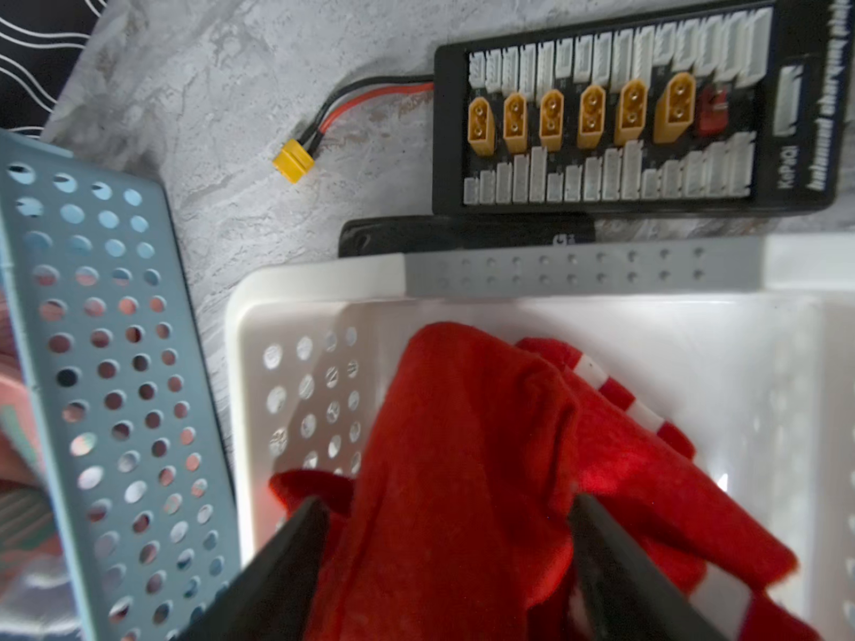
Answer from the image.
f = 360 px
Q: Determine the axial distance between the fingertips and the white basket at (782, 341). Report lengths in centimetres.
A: Roughly 5.9 cm
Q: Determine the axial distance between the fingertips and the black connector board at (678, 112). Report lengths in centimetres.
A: Roughly 7.9 cm
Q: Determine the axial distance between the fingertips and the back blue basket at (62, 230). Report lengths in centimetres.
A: Roughly 10.5 cm
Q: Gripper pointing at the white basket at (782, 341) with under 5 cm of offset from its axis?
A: No
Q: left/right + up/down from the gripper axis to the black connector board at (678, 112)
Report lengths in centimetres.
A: 7.8 cm right / 9.1 cm up
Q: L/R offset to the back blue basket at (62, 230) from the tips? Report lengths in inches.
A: 7.4 in left
